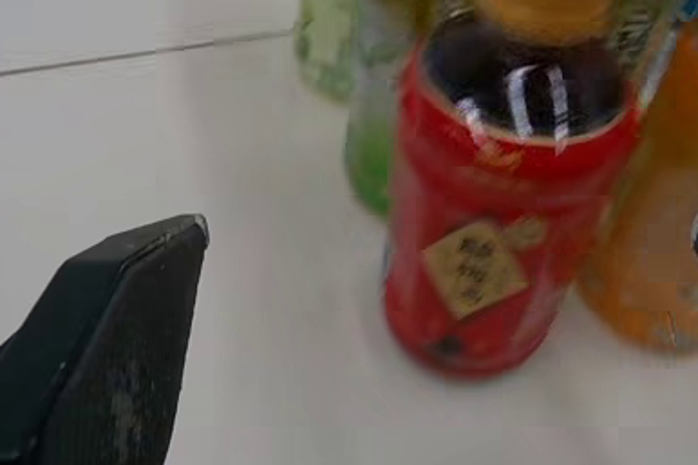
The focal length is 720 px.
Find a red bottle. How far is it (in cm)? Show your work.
Pixel: (518, 120)
Edge pixels: (400, 133), (627, 153)
Apparent span = sqrt((627 - 400)^2 + (153 - 133)^2) = 228 px
Real span: about 5.7 cm
Depth = focal length * real span / apparent span = 720 * 5.7 / 228 = 18.0 cm
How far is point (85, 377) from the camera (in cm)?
6.4
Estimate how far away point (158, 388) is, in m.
0.083
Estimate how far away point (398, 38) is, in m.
0.225
